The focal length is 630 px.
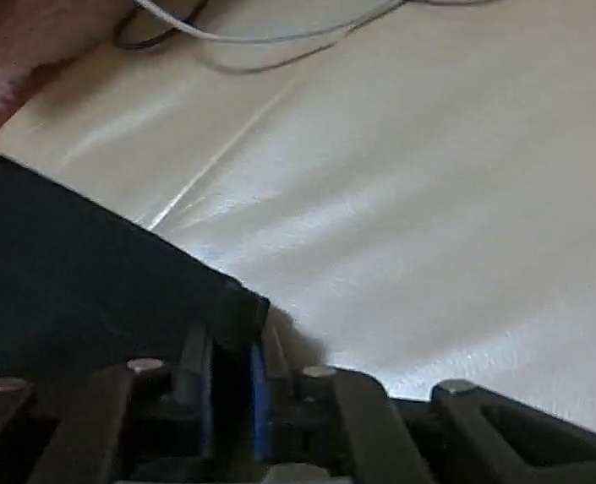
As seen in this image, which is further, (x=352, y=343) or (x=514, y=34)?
(x=514, y=34)

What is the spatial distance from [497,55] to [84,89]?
197 mm

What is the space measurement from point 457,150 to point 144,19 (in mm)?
188

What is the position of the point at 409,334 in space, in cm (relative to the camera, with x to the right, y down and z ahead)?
(3.2, 2.6, 17.5)

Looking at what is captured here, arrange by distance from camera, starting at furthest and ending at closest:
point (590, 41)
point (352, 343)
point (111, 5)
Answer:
point (111, 5)
point (590, 41)
point (352, 343)

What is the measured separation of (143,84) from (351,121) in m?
0.109

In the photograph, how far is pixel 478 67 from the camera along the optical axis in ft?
0.730

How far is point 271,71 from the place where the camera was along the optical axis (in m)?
0.255

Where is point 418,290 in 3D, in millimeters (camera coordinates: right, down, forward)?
(35, 14, 182)

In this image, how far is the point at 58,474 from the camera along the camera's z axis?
64mm

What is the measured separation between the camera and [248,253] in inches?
8.18

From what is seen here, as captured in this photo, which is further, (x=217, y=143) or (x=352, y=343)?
(x=217, y=143)

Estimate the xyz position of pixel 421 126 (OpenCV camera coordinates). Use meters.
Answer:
(0.043, -0.040, 0.215)

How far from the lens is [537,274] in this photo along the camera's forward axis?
0.172 meters

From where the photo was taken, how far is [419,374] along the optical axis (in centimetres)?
16.8

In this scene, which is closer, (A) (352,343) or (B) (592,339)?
(B) (592,339)

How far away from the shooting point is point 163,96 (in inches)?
10.59

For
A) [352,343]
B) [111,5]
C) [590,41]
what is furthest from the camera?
[111,5]

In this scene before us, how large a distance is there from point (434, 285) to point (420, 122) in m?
0.064

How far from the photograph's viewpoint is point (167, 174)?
240 mm

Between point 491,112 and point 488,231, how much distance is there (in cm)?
4.9

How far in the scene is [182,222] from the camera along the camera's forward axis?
224 millimetres

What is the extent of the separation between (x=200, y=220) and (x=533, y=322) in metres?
0.118
